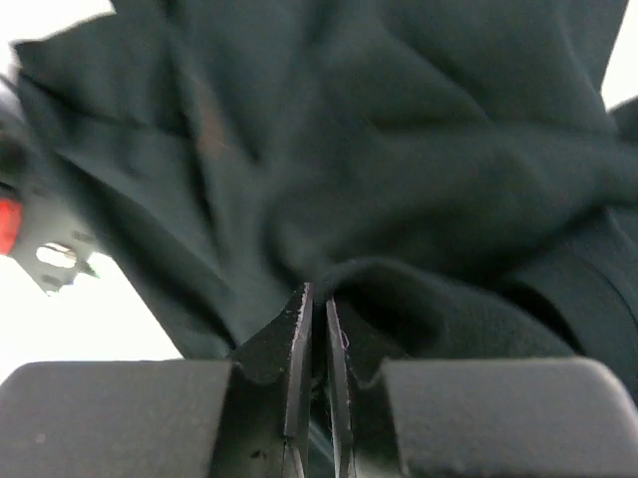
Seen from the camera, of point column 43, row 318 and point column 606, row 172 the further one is point column 43, row 318.
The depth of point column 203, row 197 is 21.3 cm.
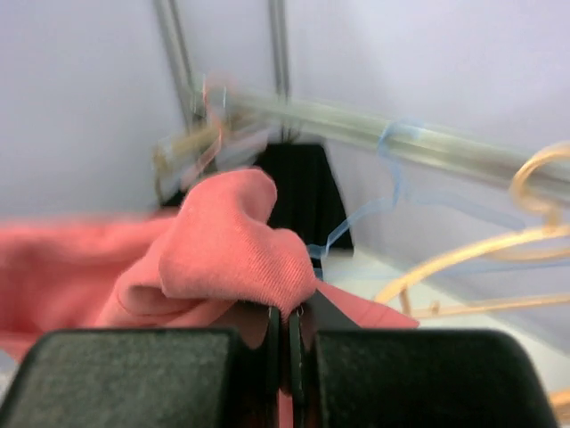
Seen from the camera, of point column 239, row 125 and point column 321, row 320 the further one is point column 239, row 125.
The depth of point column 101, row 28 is 59.2 cm.
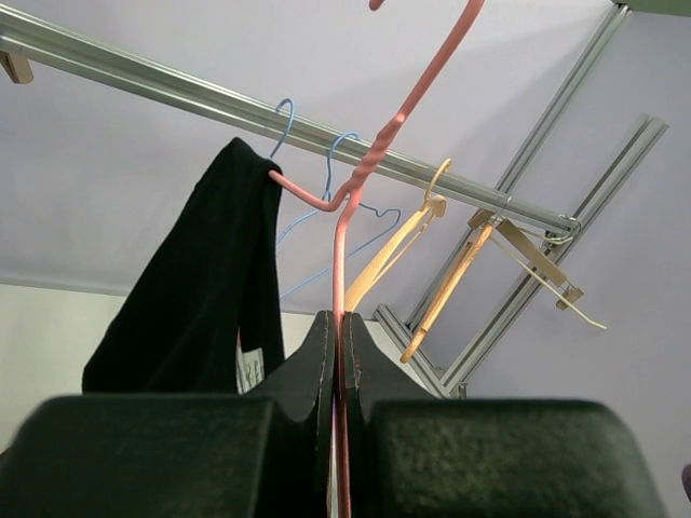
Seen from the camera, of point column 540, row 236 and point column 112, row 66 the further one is point column 540, row 236.
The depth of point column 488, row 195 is 65.3 cm.
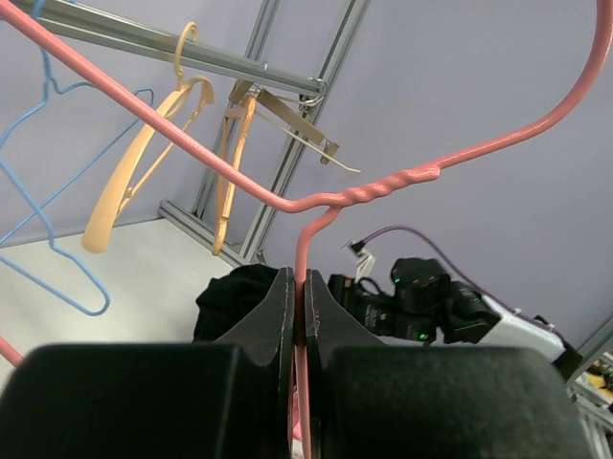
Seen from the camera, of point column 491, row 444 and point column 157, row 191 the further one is point column 157, row 191.
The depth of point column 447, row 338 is 51.1 cm.
